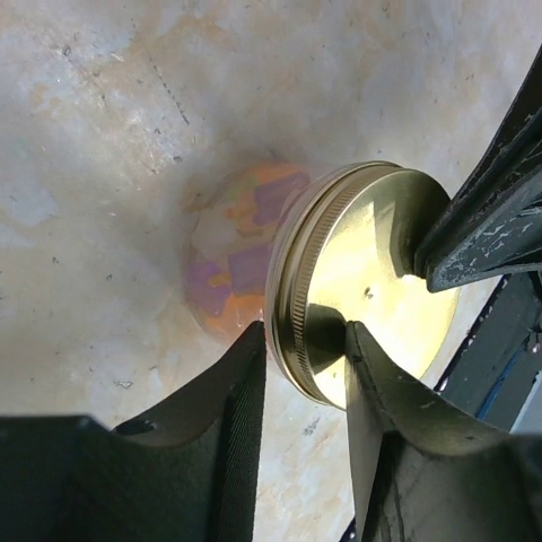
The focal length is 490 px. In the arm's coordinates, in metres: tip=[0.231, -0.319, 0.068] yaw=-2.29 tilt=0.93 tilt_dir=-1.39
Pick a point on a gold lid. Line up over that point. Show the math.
Gold lid: pixel (348, 279)
Going straight down, the gripper lands at: (304, 334)
Error right in the image ≈ 0.009 m
Error up in the image ≈ 0.017 m
Image right, in the arm's axes = (cos(yaw), sin(yaw)) = (cos(-2.29), sin(-2.29)) = (-0.659, -0.752)
Image up, in the arm's axes = (-sin(yaw), cos(yaw)) = (0.752, -0.659)
Move = error right * image right + error up * image up = 0.009 * (-0.659, -0.752) + 0.017 * (0.752, -0.659) = (0.007, -0.018) m
Goal = tip + move = (0.231, -0.319) + (0.007, -0.018) = (0.238, -0.337) m
Length of the move = sqrt(0.007^2 + (-0.018)^2) = 0.019 m
Lined up already (within 0.02 m)? 0.019 < 0.02, so yes
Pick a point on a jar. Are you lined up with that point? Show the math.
Jar: pixel (308, 234)
Going straight down, the gripper lands at: (304, 334)
Error right in the image ≈ -0.002 m
Error up in the image ≈ 0.031 m
Image right, in the arm's axes = (cos(yaw), sin(yaw)) = (cos(-2.29), sin(-2.29)) = (-0.659, -0.752)
Image up, in the arm's axes = (-sin(yaw), cos(yaw)) = (0.752, -0.659)
Move = error right * image right + error up * image up = -0.002 * (-0.659, -0.752) + 0.031 * (0.752, -0.659) = (0.025, -0.019) m
Goal = tip + move = (0.231, -0.319) + (0.025, -0.019) = (0.256, -0.338) m
Length of the move = sqrt(0.025^2 + (-0.019)^2) = 0.031 m
Lined up (within 0.02 m)? 0.031 >= 0.02, so no
